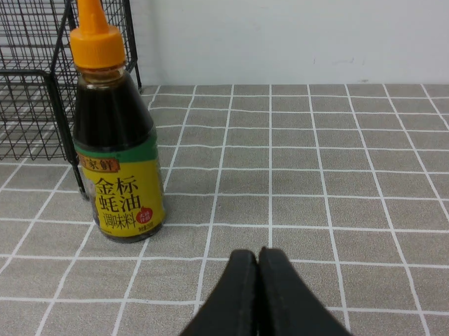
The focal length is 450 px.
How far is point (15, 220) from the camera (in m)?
0.371
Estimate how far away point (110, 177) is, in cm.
30.7
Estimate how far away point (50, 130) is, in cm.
48.6
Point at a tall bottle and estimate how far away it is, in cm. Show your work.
Pixel: (113, 125)
Endpoints: (74, 122), (144, 104)
Size in the image = √((144 − 74)² + (122 − 104)²) = 72 px
Actual size ≈ 4.6 cm
Distance = focal length × actual size / size in the image = 450 × 4.6 / 72 = 28.8 cm
